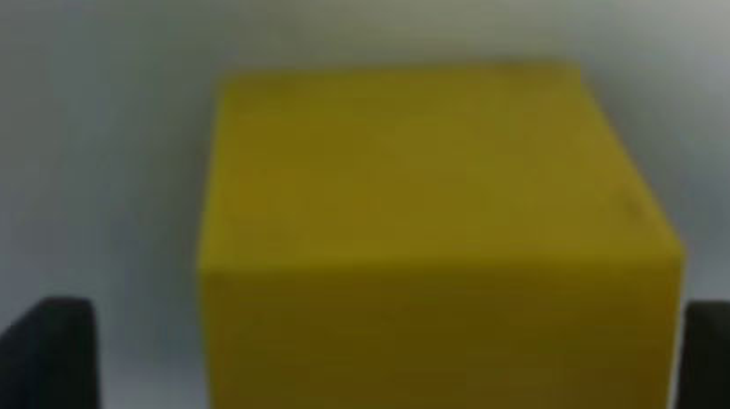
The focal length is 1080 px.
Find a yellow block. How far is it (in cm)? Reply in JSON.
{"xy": [442, 256], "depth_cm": 10.1}
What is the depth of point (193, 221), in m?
0.143
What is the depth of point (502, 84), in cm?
13.1
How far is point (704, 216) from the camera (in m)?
0.145
